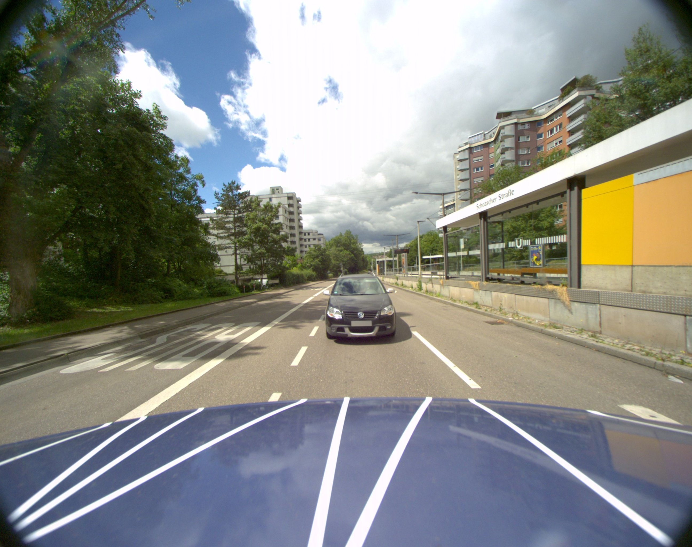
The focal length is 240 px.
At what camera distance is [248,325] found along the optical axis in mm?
8368

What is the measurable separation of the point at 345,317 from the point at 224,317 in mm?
7046

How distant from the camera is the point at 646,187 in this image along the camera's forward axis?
12.8 feet

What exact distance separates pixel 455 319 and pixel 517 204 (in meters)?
3.88

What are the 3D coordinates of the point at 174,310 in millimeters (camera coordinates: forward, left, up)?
(11136, 7923, -1551)

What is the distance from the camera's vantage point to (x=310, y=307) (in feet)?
39.6

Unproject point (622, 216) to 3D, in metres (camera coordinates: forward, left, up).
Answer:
(4.28, -4.85, 1.05)

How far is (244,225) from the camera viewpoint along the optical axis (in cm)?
3007

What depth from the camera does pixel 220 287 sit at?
767 inches

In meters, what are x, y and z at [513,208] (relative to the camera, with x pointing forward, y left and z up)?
(7.62, -5.21, 2.11)

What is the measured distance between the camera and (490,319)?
7.51 metres

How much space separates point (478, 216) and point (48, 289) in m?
19.1

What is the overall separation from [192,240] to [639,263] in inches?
972

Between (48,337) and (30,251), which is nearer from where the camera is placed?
(48,337)

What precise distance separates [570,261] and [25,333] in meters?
14.7

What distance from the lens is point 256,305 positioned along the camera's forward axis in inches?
533

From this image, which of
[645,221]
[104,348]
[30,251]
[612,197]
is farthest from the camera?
[30,251]

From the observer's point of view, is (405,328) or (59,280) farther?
(59,280)

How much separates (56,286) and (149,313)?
18.0 ft

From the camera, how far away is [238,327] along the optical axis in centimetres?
799

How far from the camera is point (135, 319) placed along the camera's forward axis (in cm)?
878

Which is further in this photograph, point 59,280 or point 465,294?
point 59,280

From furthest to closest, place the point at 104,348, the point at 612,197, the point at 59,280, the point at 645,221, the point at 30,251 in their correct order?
1. the point at 59,280
2. the point at 30,251
3. the point at 104,348
4. the point at 612,197
5. the point at 645,221
